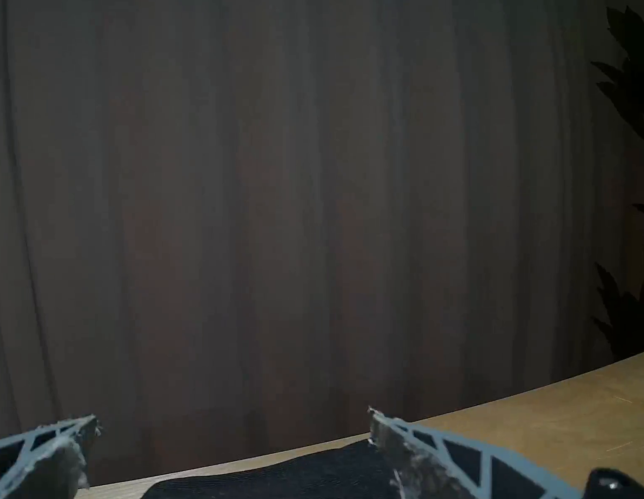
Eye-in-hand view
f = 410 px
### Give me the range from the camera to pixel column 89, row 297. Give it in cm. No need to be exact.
about 76 centimetres

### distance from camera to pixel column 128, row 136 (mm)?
about 782 millimetres

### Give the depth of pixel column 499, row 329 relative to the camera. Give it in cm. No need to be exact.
about 119 centimetres

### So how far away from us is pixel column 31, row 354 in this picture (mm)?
about 700 millimetres

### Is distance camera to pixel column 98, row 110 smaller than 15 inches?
no

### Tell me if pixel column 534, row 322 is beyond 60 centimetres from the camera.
yes

